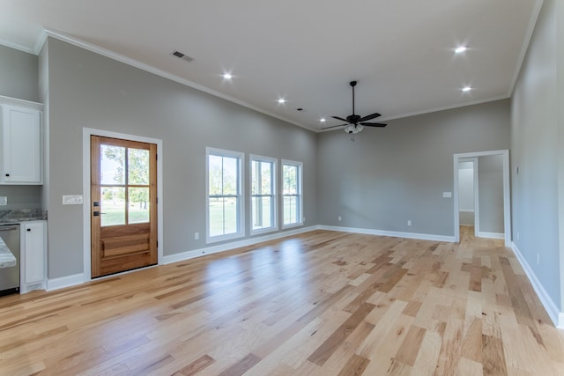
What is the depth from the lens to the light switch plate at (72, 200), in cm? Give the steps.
Edge pixels: (62, 200), (83, 199)
Actual span across the view ≈ 29.1 cm
Span in the image = sqrt((83 - 62)^2 + (200 - 199)^2) = 21 px
Focal length ≈ 260 px
Depth = focal length * actual span / span in the image = 260 * 29.1 / 21 = 360.3 cm
